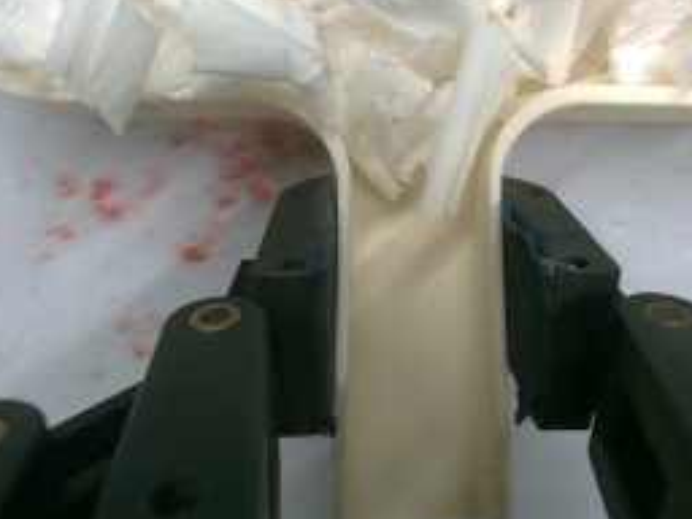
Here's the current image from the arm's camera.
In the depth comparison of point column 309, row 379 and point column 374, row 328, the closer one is point column 309, row 379.
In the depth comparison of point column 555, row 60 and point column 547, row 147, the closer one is point column 555, row 60.
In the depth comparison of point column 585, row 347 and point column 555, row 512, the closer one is point column 585, row 347.
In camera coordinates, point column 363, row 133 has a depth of 9.4 centimeters.
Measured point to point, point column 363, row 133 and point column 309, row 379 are 4.1 centimeters apart.
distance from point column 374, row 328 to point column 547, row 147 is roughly 5.0 centimeters
